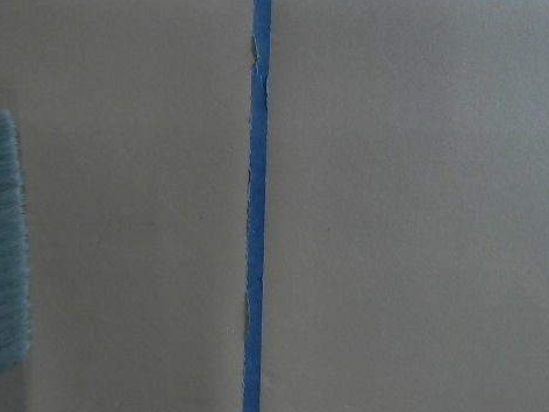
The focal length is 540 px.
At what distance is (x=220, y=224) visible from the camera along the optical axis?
31.3cm

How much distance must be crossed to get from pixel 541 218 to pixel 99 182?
25.5cm

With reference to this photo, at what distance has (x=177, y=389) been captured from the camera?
1.045 ft

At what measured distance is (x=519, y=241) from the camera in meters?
0.31

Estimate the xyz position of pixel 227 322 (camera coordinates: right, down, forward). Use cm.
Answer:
(-2.8, 6.9, 31.6)

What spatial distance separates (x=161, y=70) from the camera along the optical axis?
12.15 inches

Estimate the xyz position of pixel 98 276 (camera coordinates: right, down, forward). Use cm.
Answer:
(-10.5, 4.2, 31.5)

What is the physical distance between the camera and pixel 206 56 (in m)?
0.31

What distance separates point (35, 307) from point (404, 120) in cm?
24.3

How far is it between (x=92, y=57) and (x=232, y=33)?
0.08 metres

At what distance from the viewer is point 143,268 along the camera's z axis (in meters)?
0.32

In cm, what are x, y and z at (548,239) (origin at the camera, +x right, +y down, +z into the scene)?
(15.5, 1.9, 31.3)

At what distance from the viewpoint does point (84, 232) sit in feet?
1.03

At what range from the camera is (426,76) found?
1.011ft

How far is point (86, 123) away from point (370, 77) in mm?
167

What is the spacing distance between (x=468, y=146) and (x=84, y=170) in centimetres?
22.2

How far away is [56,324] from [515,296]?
26.9 centimetres

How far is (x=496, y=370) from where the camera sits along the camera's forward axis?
0.32 meters
